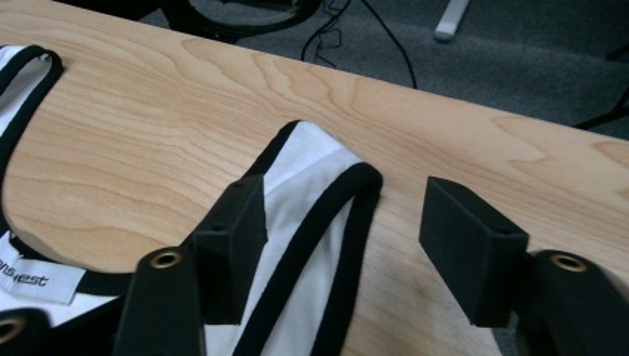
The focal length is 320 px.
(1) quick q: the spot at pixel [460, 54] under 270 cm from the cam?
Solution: yes
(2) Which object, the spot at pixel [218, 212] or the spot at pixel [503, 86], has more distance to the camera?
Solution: spot at pixel [503, 86]
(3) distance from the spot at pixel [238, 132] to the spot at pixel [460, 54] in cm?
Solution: 123.0
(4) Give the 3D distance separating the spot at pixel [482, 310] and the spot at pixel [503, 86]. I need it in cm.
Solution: 119.9
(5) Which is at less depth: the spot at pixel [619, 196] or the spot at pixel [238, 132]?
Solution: spot at pixel [619, 196]
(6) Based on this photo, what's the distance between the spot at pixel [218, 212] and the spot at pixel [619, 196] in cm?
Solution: 14.8
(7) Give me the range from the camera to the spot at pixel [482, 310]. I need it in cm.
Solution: 7.1
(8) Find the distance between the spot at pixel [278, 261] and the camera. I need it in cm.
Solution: 12.0
